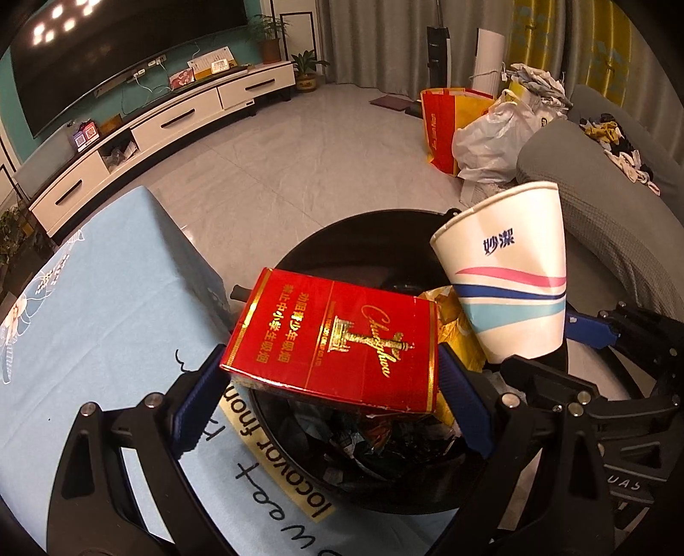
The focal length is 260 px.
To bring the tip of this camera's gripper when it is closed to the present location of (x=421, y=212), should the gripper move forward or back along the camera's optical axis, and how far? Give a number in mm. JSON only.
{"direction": "forward", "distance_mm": 74}

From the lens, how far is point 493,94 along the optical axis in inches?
37.56

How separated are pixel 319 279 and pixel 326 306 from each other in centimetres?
1.5

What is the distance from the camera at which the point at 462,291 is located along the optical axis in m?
0.136

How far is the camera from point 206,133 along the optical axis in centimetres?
140.9

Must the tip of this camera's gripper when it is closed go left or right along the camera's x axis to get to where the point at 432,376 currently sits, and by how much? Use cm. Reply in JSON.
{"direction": "right", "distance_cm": 4.1}

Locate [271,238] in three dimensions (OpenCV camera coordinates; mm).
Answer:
(-185, -113, 798)

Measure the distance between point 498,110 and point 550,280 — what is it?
728 mm

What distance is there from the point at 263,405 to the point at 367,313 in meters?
0.077

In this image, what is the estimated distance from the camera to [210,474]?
10.8 cm

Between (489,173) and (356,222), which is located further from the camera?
(489,173)

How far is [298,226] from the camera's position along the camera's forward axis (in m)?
0.817

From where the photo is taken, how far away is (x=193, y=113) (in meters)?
1.234

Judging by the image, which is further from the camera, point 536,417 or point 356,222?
point 356,222

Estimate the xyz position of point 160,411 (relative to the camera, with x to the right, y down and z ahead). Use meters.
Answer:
(-0.053, 0.042, 0.060)

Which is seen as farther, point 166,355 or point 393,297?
point 166,355

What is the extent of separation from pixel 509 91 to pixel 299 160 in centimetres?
90.5

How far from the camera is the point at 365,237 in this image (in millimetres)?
218

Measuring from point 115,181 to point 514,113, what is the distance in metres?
1.963

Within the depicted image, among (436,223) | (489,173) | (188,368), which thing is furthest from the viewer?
(489,173)

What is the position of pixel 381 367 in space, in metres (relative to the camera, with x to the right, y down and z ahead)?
(0.020, 0.036, 0.098)

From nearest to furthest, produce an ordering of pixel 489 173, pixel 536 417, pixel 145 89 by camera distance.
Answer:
1. pixel 536 417
2. pixel 489 173
3. pixel 145 89

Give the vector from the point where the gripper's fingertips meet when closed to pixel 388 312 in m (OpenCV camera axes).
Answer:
(0.026, -0.018, -0.016)

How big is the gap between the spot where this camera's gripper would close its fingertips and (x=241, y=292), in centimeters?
45.3

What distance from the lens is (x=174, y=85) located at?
1181 millimetres

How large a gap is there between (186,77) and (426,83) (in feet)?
5.482

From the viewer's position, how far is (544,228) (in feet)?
0.319
